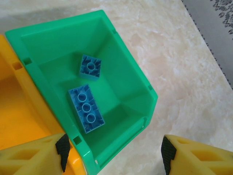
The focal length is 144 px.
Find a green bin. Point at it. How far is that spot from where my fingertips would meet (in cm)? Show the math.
Where the fingertips would meet: pixel (115, 141), depth ~ 9.4 cm
Green bin: pixel (109, 32), depth ~ 19.1 cm
Ahead = object depth - fingertip depth = 19.1 - 9.4 = 9.7 cm
Right of the fingertips ~ -0.7 cm
Down from the fingertips ~ -10.9 cm
Distance = sqrt(ahead**2 + right**2 + down**2) = sqrt(9.7**2 + (-0.7)**2 + (-10.9)**2) = 14.6 cm
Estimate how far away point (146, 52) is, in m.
0.317
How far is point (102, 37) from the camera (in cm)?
20.7
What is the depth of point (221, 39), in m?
0.457
